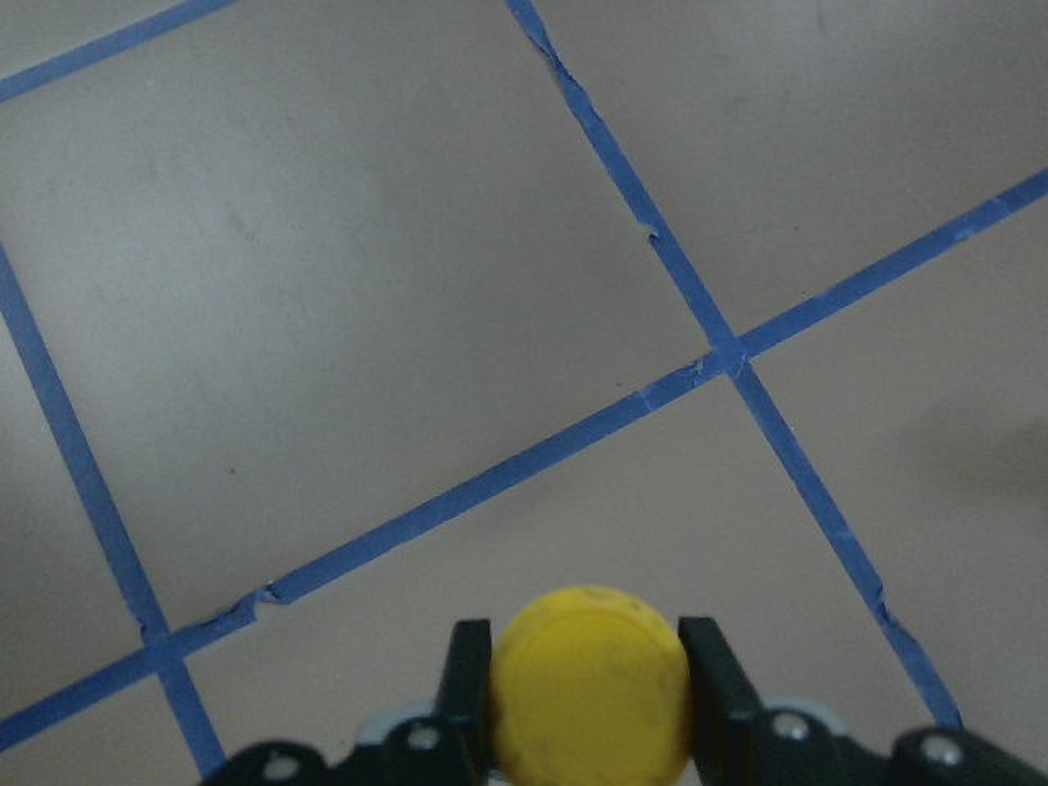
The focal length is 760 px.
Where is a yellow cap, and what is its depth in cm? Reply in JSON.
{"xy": [591, 688], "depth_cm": 13.9}
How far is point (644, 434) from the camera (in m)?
0.296
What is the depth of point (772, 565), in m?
0.288
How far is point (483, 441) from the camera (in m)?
0.294
